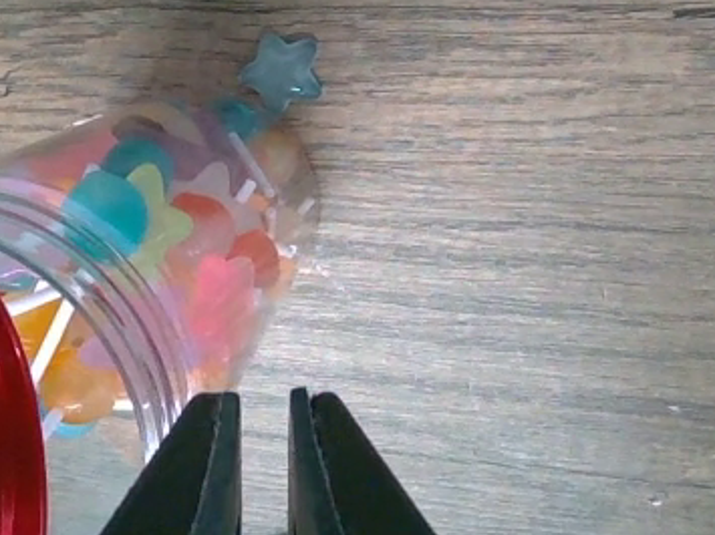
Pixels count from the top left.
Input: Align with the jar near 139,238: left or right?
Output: Left
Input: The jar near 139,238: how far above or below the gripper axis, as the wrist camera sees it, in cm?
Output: 0.5 cm up
